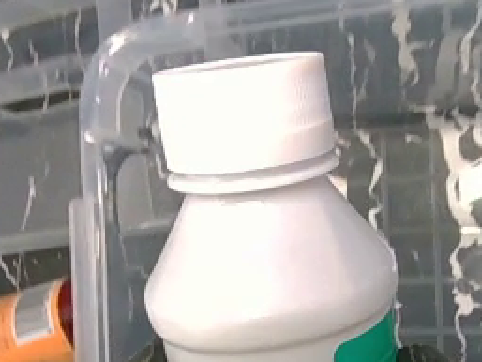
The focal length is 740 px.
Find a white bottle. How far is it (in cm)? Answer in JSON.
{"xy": [271, 284], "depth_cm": 11.9}
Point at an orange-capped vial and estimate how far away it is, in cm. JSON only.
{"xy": [17, 340], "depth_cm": 33.1}
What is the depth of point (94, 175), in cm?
22.8
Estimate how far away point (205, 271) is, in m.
0.12
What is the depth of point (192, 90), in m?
0.12
